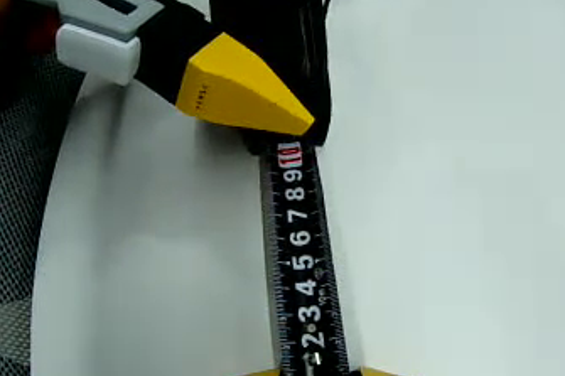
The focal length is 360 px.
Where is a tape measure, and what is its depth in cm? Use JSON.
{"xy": [301, 267], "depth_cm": 12.2}
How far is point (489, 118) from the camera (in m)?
0.174
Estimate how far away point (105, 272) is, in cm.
15.1
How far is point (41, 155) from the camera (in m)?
0.192
